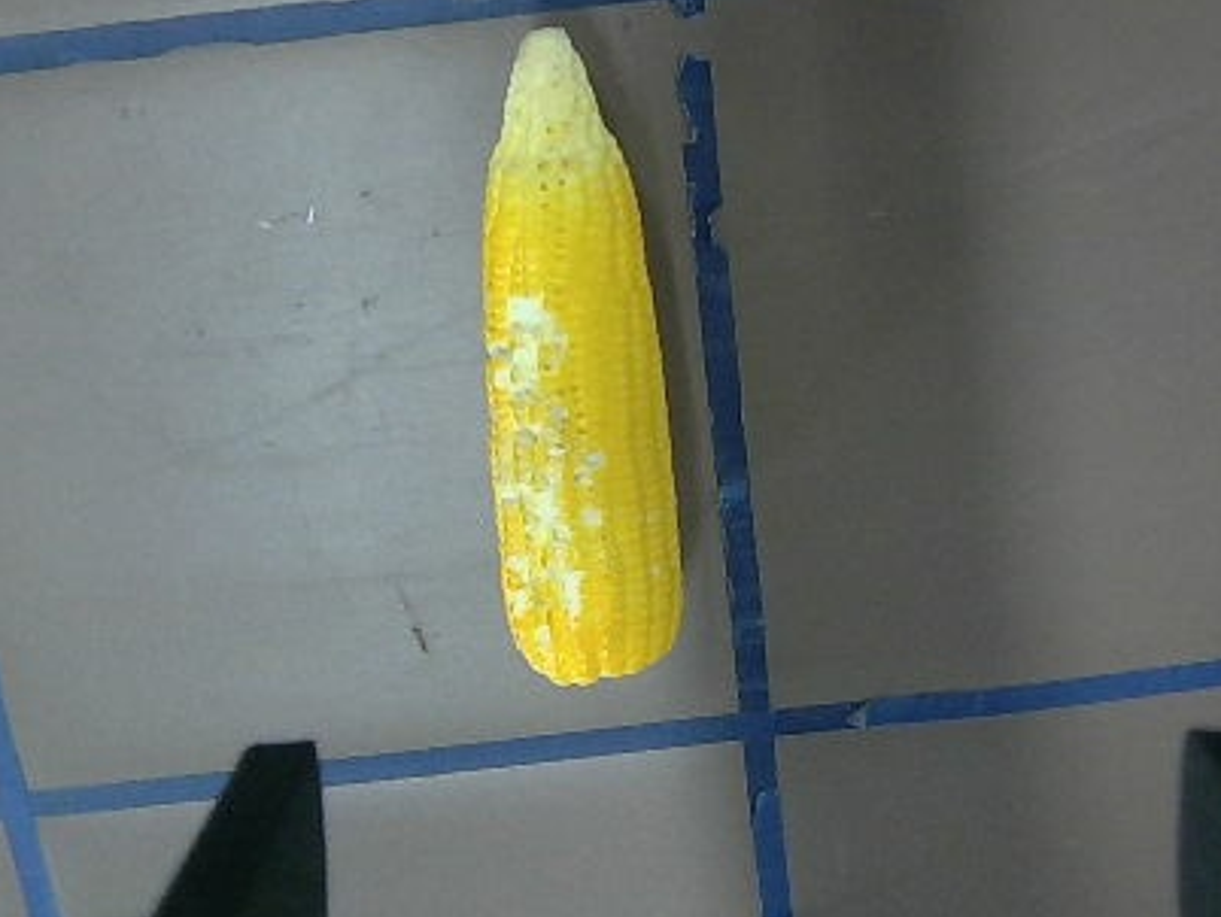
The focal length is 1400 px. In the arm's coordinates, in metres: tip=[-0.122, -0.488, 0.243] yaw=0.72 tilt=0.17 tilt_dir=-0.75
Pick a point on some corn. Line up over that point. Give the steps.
Corn: at (578, 414)
Spot straight below the gripper: (657, 222)
Offset right in the image ≈ -0.023 m
Offset up in the image ≈ -0.043 m
Image right, in the arm's axes = (cos(yaw), sin(yaw)) = (cos(0.72), sin(0.72)) = (0.752, 0.659)
Image up, in the arm's axes = (-sin(yaw), cos(yaw)) = (-0.659, 0.752)
Move = offset right × image right + offset up × image up = -0.023 × (0.752, 0.659) + (-0.043) × (-0.659, 0.752) = (0.011, -0.047) m
New position = tip + move = (-0.122, -0.488) + (0.011, -0.047) = (-0.111, -0.535) m
Distance to move = √(0.011² + (-0.047)²) = 0.048 m
Lined up before the move (within 0.02 m)? 0.048 ≥ 0.02, so no
